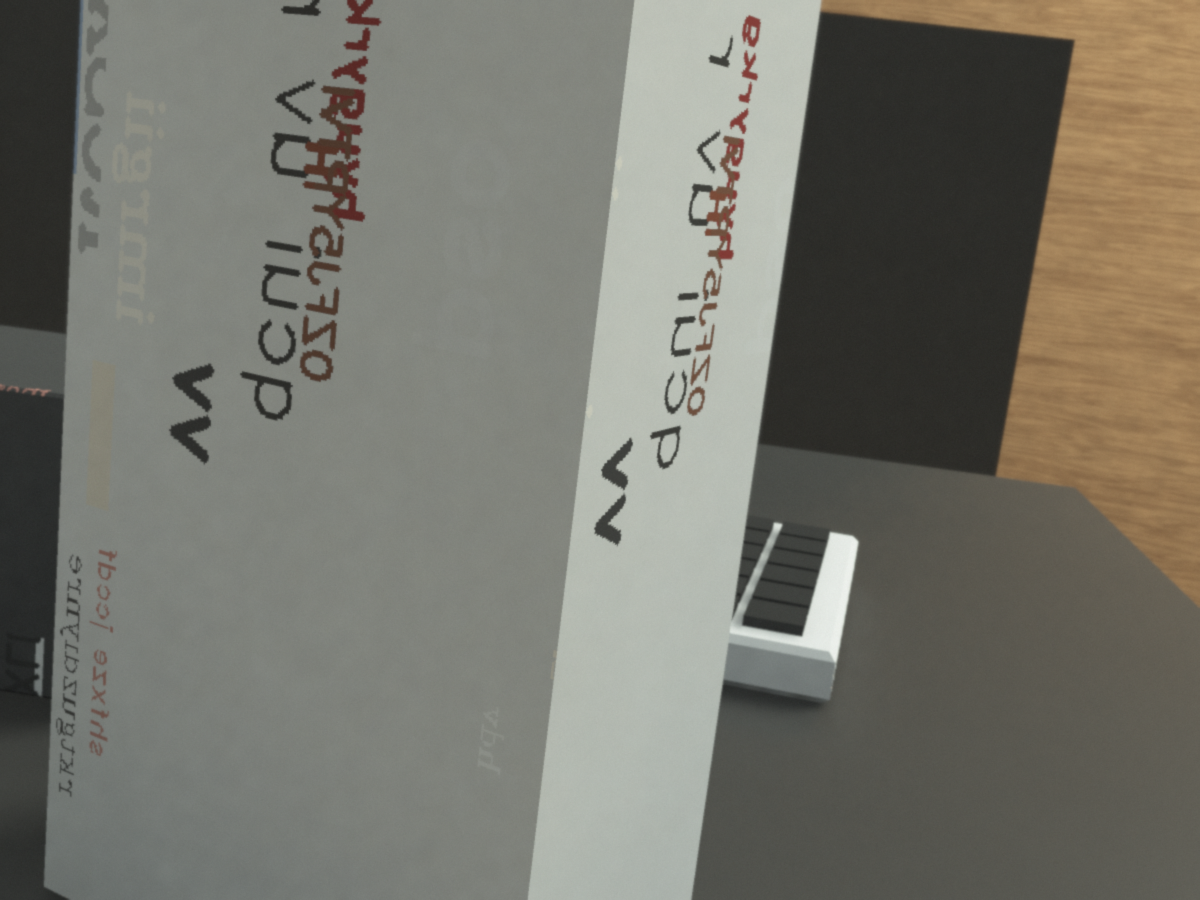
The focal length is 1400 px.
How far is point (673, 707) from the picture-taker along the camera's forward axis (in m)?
0.214

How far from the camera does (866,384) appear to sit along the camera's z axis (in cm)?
93.8

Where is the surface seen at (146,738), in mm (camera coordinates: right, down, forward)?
(-70, 44, 215)

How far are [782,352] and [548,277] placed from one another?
2.566 feet

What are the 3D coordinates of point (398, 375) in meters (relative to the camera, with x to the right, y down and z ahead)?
(-0.026, -0.010, 0.183)

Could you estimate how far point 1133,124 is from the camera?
2992 mm

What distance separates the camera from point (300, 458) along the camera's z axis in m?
0.193

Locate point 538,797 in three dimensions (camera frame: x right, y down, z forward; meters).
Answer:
(-0.008, 0.045, 0.181)

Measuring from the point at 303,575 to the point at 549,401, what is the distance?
1.90 inches

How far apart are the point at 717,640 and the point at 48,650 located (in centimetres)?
15.9

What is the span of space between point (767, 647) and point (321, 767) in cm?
17.9

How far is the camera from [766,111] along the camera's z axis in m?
0.200

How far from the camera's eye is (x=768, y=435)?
3.124 ft

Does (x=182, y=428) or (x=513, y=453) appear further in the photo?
(x=182, y=428)

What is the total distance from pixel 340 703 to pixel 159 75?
9.2cm

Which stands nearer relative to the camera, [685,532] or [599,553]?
[599,553]

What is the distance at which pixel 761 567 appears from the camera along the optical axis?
424 millimetres

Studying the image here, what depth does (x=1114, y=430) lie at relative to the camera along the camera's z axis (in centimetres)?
310.2

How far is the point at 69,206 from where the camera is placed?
975 millimetres

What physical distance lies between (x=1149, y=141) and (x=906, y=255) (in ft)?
7.699
